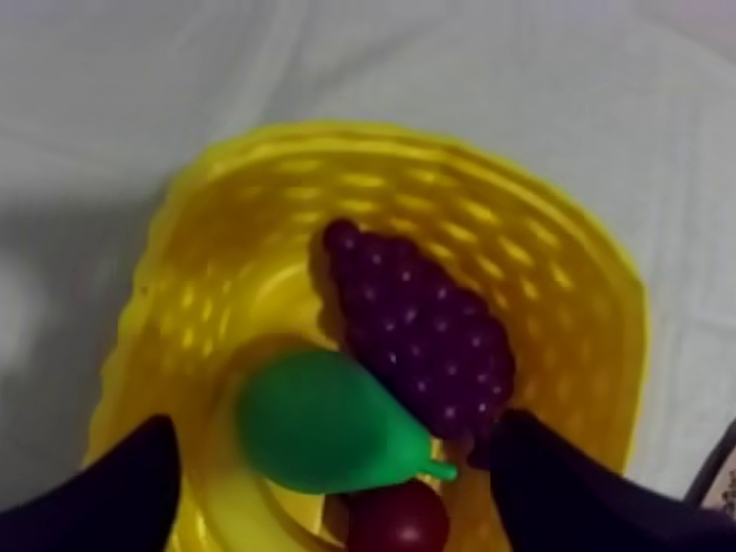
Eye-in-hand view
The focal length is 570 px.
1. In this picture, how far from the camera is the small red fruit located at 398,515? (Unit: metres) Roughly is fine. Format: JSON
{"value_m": 0.24}
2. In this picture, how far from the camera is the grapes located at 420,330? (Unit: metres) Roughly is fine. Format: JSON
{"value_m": 0.25}
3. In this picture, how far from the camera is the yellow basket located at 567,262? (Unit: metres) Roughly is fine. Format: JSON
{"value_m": 0.23}
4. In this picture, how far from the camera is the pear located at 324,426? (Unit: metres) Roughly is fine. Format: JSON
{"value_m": 0.23}
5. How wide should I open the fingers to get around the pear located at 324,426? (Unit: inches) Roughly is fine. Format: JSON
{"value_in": 3}
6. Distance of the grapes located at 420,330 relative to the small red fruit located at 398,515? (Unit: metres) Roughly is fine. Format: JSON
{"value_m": 0.08}
